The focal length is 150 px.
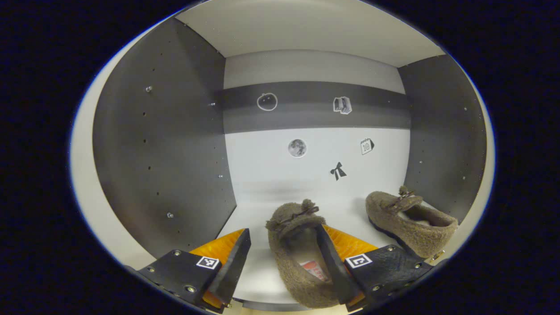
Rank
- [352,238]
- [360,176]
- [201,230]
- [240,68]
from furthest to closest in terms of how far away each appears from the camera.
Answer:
[360,176] → [240,68] → [201,230] → [352,238]

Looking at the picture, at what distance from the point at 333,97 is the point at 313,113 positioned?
5.8 cm

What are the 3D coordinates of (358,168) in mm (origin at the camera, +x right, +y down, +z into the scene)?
(182, 28, 292)

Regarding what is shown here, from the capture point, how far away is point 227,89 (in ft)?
0.74

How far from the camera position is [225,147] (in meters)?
0.25

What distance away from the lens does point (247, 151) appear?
26.7 centimetres

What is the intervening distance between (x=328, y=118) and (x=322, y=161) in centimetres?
10.0

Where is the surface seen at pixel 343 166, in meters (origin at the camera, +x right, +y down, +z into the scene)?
(0.139, 0.021, 0.289)

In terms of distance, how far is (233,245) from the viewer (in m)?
0.09

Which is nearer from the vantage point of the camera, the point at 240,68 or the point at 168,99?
the point at 168,99

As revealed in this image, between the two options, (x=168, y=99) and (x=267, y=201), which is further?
(x=267, y=201)

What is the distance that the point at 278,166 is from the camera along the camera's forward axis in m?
0.28

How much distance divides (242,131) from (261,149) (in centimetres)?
5.2

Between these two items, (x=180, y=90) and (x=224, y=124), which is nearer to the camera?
(x=180, y=90)

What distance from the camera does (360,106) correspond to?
0.25m

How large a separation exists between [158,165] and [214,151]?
0.12 metres

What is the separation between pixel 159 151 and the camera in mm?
93

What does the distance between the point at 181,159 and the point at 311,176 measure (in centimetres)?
24.2

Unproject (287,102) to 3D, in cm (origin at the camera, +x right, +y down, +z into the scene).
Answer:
(1.4, -11.5, 24.6)

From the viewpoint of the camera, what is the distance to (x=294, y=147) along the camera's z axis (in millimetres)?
273

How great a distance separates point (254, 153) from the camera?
10.63 inches

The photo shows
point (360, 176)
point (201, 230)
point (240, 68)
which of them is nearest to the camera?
point (201, 230)

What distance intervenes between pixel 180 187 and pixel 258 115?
190 mm
